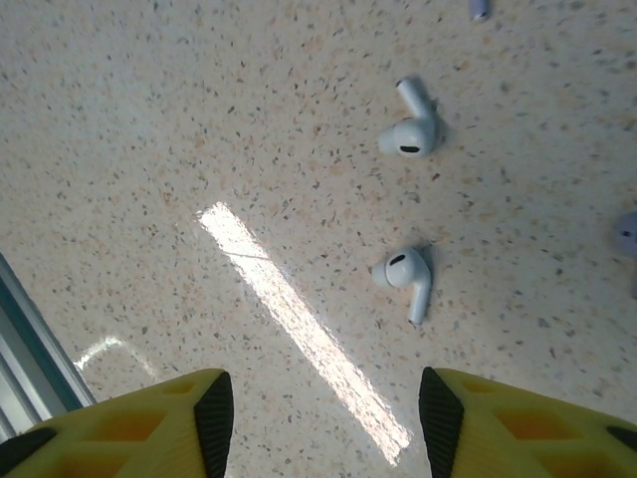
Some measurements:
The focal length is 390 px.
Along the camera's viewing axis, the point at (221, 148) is 20 centimeters out.
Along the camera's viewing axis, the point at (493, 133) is 15 centimeters out.
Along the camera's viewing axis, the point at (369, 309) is 18 centimeters out.
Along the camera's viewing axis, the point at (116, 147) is 22 centimeters out.
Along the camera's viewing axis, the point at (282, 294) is 19 centimeters out.
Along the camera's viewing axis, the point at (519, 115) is 15 centimeters out.
